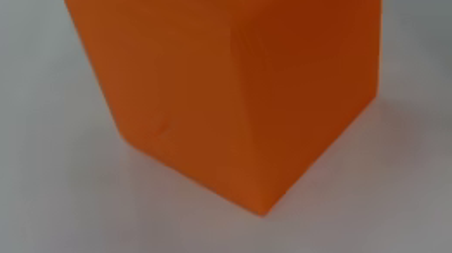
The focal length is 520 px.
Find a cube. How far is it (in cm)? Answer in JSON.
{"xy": [236, 66], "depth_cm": 20.1}
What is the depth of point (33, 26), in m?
0.43
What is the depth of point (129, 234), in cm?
26.0
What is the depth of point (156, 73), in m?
0.24
